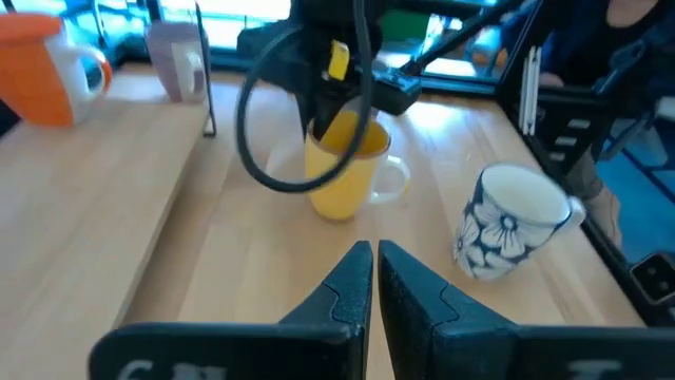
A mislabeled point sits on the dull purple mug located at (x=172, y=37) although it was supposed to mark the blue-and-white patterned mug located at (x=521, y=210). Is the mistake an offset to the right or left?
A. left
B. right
A
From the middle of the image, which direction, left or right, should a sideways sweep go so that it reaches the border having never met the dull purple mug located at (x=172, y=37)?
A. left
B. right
B
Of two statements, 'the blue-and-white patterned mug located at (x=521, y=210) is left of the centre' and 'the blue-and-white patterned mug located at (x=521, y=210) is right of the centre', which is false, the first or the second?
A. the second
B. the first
B
